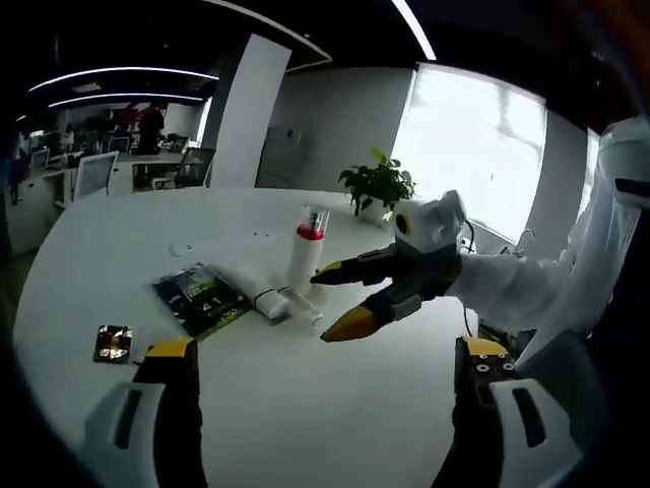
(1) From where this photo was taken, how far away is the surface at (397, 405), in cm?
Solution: 21
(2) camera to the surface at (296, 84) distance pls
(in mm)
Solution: 3071
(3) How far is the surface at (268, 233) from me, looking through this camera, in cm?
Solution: 60
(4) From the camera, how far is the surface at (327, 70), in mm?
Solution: 2646
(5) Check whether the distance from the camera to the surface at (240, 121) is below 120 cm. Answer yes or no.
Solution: No
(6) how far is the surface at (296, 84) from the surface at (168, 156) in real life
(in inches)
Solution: 100
